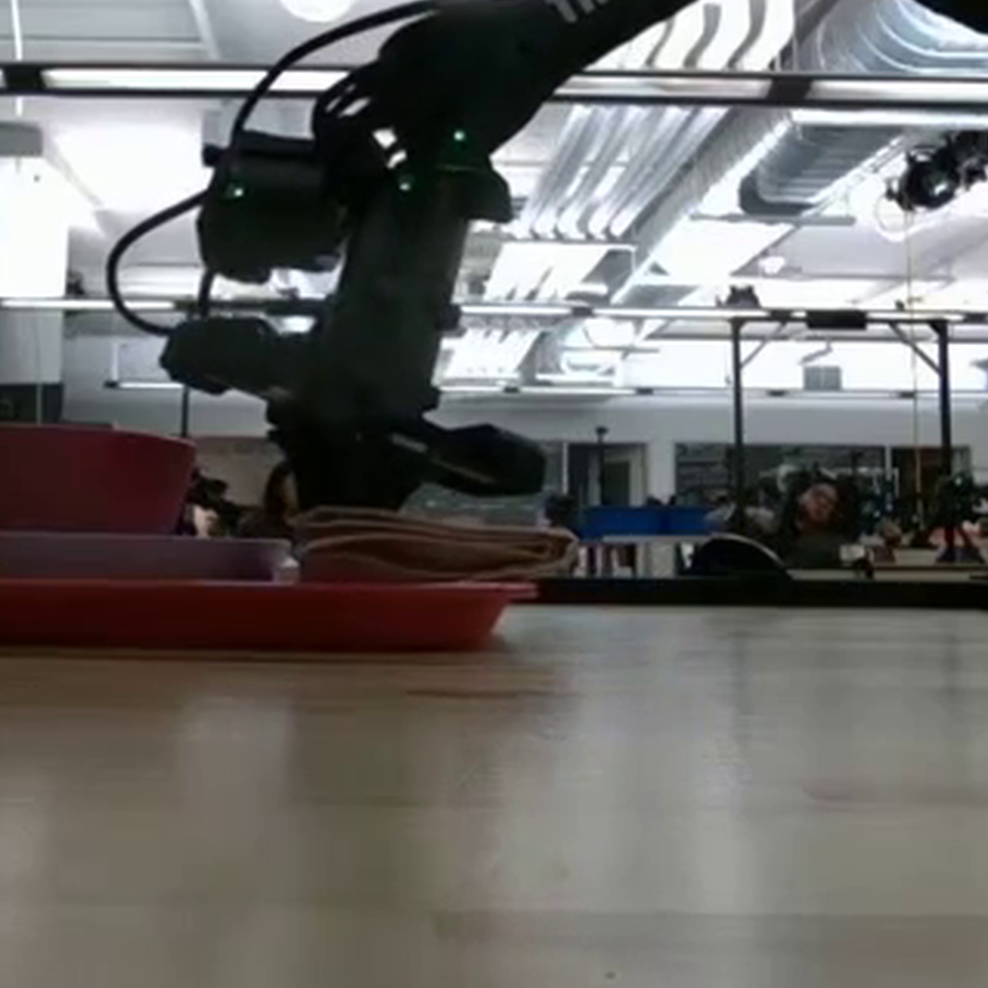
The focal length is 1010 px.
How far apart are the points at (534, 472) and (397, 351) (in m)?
0.092
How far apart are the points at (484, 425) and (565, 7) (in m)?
0.200
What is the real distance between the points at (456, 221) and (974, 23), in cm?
25.2
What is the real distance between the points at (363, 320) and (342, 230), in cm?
7.4
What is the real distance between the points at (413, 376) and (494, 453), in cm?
5.5
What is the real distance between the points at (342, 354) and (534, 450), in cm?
10.8
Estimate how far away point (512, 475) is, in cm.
48.7
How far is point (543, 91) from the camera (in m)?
0.500
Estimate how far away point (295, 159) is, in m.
0.506
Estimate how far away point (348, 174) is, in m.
0.504
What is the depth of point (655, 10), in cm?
48.0
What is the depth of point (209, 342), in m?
0.422
